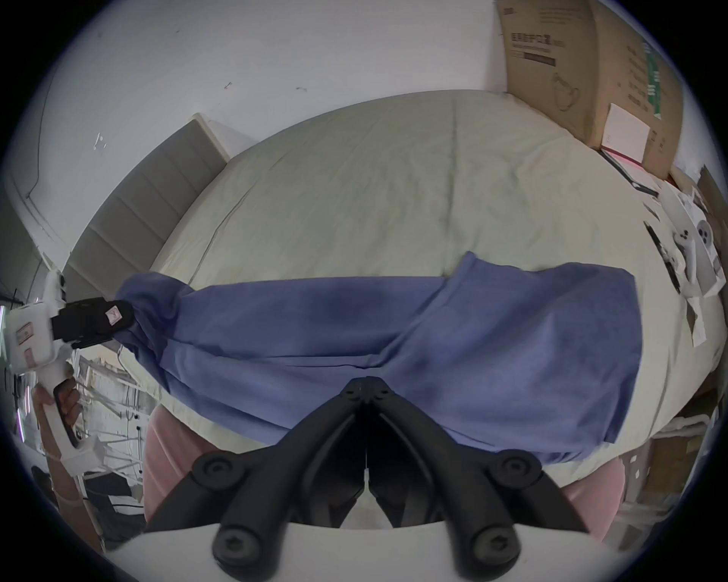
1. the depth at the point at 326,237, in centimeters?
About 28.5 cm.
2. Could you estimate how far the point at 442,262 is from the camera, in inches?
About 8.5 in.
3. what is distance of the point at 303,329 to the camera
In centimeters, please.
About 19.8 cm.
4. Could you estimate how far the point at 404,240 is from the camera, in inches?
About 9.6 in.
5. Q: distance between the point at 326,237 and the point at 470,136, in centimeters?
About 37.2 cm.
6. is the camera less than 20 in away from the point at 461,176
Yes.
